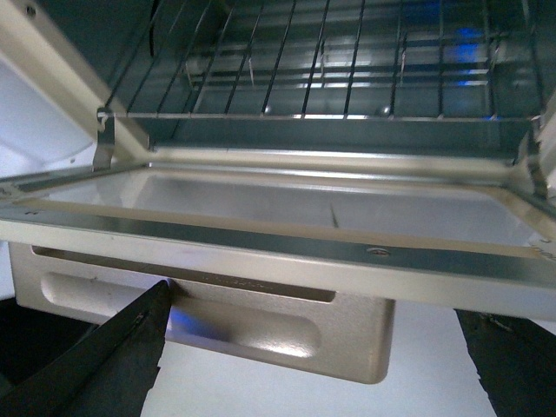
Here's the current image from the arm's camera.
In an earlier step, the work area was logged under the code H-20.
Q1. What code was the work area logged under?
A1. H-20

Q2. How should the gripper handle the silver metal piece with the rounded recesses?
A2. Grip it gently and evenly so that its smooth surface doesn't get scratched or slip.

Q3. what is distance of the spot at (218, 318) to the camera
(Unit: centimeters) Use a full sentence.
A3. The z-distance from the camera to the spot at (218, 318) is 9.7 cm.

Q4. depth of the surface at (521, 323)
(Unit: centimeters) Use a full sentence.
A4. In camera coordinates, the surface at (521, 323) has a depth of 7.6 cm.

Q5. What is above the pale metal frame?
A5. A dark wire rack is above the pale metal frame.

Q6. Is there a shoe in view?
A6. No, there is no shoe in view.

